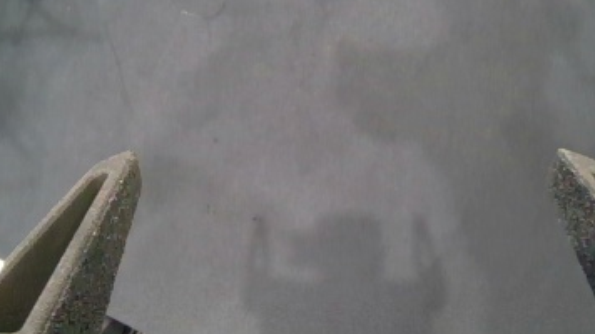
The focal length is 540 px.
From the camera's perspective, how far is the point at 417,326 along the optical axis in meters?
0.348

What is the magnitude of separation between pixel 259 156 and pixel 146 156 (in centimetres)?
7.8

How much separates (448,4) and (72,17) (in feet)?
0.840

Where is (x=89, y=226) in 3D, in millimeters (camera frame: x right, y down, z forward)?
(-38, 11, 99)

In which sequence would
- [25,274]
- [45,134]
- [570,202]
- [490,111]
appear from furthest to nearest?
[45,134] > [490,111] > [570,202] > [25,274]

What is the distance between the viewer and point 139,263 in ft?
1.200

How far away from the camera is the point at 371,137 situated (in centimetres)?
35.9

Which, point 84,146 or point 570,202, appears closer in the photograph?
point 570,202

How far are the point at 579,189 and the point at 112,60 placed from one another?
1.087 feet

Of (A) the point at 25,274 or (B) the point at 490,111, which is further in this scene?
(B) the point at 490,111

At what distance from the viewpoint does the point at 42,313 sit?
0.081 meters

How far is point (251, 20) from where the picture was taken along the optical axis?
370mm

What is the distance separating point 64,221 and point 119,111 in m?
0.288

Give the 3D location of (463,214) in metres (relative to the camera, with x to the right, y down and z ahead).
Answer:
(0.108, 0.031, 0.351)

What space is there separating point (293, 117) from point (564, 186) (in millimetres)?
253

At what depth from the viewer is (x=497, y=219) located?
349mm

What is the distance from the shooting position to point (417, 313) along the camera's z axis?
349mm

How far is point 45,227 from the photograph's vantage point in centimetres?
9.7

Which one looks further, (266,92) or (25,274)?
(266,92)

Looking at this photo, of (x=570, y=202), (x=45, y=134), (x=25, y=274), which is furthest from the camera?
(x=45, y=134)

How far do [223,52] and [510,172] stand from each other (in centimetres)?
20.5

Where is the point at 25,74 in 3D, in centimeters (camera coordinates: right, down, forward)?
(-19.0, -6.5, 38.0)

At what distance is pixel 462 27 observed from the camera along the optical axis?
0.359 meters
